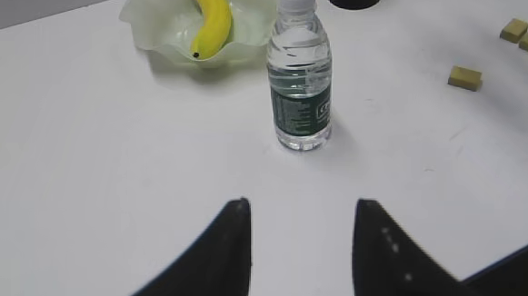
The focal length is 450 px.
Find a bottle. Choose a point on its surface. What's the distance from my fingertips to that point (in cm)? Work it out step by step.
Where the fingertips would meet: at (301, 243), depth ~ 12.0 cm
Bottle: at (300, 51), depth ~ 36.8 cm
Ahead = object depth - fingertip depth = 36.8 - 12.0 = 24.8 cm
Right of the fingertips ~ 0.5 cm
Down from the fingertips ~ -8.5 cm
Distance = sqrt(ahead**2 + right**2 + down**2) = sqrt(24.8**2 + 0.5**2 + (-8.5)**2) = 26.2 cm
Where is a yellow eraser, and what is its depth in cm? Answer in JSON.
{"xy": [465, 78], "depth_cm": 49.6}
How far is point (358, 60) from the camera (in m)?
0.545
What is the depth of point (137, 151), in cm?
46.4
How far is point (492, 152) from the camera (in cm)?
43.9
